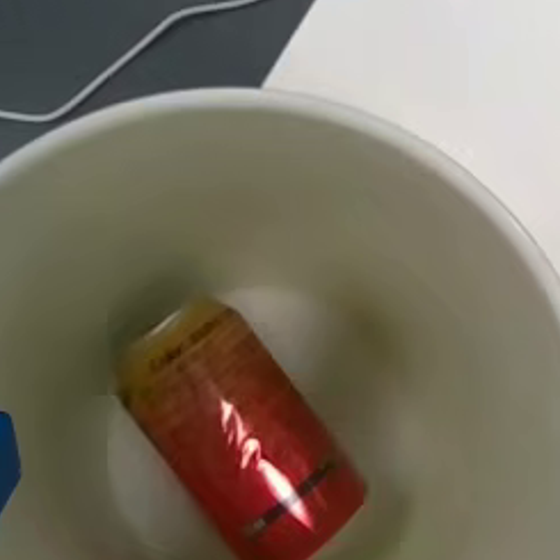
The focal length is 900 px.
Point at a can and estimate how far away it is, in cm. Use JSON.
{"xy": [241, 442], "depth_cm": 37.5}
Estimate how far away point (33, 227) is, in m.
0.28
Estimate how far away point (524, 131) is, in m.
0.52
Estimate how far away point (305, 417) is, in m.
0.39
